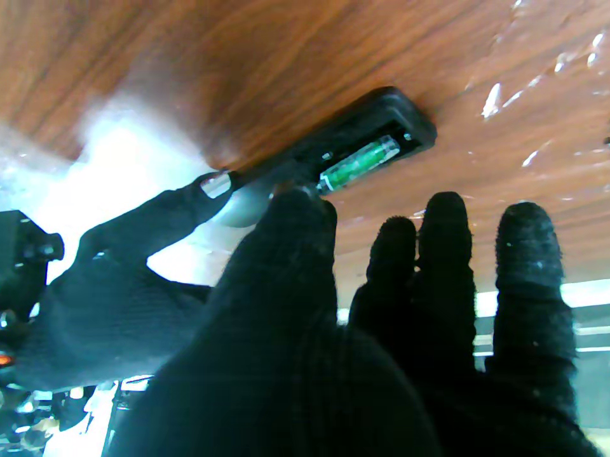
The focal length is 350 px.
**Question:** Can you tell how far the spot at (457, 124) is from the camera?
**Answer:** 14.8 cm

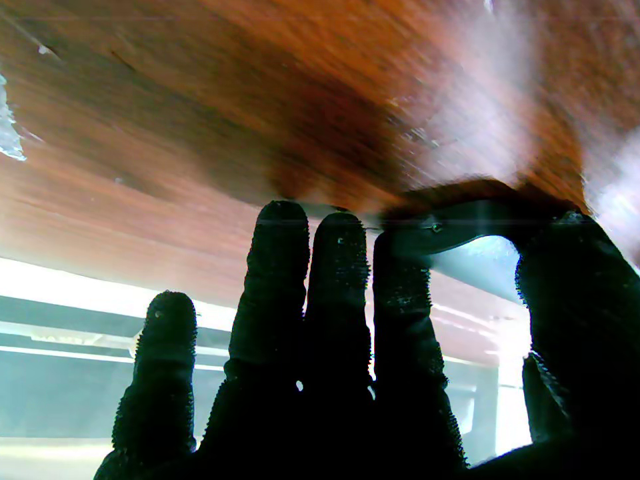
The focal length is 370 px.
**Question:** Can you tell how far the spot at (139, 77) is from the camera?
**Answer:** 7.2 cm

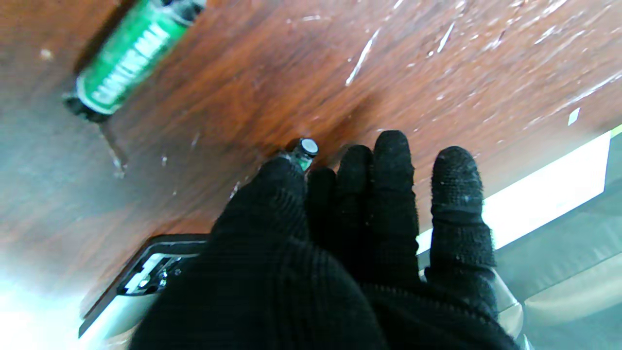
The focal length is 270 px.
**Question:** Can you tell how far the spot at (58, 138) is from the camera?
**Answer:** 8.1 cm

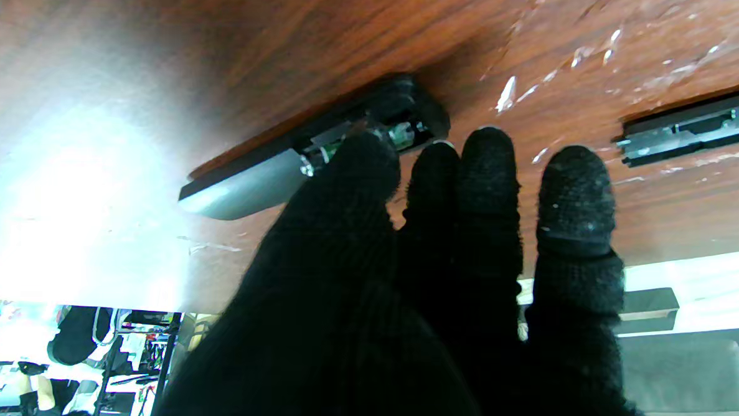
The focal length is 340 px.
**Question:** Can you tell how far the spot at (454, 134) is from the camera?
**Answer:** 15.5 cm

